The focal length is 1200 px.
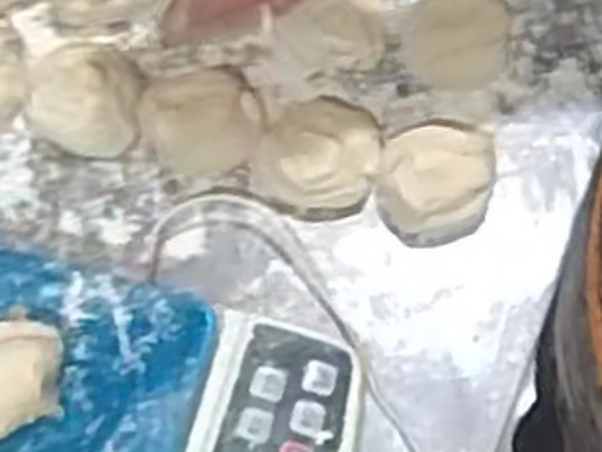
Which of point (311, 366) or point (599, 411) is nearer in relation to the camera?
point (599, 411)

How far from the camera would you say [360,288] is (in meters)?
0.556

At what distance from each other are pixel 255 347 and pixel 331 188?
0.086 m

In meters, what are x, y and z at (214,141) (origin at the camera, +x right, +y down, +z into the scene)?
(-0.041, -0.040, 0.576)

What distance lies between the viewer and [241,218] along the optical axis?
577 mm

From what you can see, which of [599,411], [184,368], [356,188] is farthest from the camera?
[356,188]

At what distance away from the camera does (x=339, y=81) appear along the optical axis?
1.939 ft

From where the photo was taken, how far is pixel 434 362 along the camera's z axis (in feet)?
1.785

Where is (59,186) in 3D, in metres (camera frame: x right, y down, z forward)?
(-0.116, -0.019, 0.596)

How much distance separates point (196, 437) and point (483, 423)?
0.128 metres

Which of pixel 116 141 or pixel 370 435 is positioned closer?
pixel 370 435

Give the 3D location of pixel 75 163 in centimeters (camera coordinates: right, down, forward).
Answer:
(-10.9, -3.0, 59.9)

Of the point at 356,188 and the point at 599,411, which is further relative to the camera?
the point at 356,188

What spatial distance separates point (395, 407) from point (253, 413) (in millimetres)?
68

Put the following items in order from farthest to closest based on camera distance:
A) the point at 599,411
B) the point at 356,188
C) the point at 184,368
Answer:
the point at 356,188 → the point at 184,368 → the point at 599,411

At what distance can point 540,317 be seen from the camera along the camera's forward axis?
55.0 cm

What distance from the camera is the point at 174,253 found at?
575 millimetres

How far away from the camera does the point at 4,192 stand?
0.598m

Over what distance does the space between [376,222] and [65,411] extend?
0.164 meters

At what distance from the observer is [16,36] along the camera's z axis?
62.7 cm

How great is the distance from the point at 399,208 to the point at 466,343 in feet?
0.226

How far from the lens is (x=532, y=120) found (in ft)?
1.895

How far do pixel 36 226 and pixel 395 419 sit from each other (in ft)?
0.642
